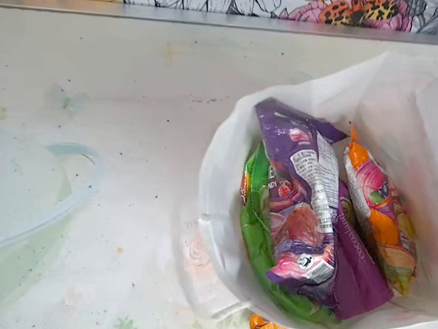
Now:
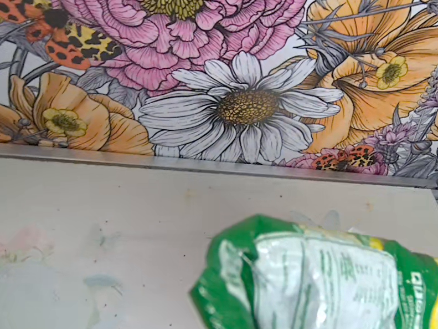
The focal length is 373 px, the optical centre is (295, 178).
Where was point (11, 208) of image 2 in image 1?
out of view
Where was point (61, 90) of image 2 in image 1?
out of view
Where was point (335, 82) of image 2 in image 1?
out of view
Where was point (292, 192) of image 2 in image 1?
[295, 49]
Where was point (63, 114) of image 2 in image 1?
out of view
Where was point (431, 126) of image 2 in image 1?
out of view
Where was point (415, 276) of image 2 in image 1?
moved
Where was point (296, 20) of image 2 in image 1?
out of view
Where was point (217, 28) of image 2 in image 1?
out of view
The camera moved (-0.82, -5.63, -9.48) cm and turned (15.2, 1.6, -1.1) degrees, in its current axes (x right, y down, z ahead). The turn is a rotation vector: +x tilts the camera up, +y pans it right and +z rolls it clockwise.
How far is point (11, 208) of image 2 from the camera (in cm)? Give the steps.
Same point in image 1: out of view, so can't triangulate
Depth ≈ 52.9 cm
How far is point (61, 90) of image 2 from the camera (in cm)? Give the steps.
Same point in image 1: out of view, so can't triangulate
Depth ≈ 54.4 cm
